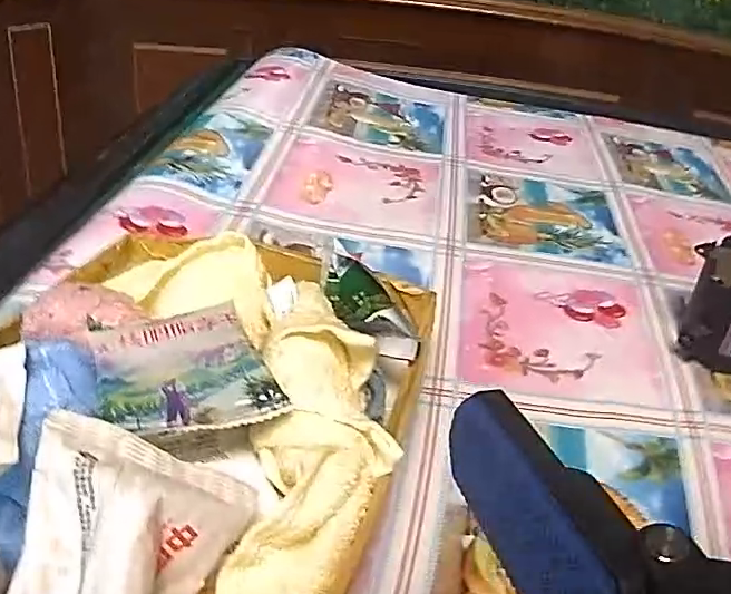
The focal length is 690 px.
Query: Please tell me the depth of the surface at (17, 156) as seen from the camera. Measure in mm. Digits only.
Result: 1484
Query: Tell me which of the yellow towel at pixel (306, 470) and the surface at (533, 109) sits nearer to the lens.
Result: yellow towel at pixel (306, 470)
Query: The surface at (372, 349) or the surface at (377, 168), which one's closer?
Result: surface at (372, 349)
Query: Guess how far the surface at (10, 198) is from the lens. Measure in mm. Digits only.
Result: 1526
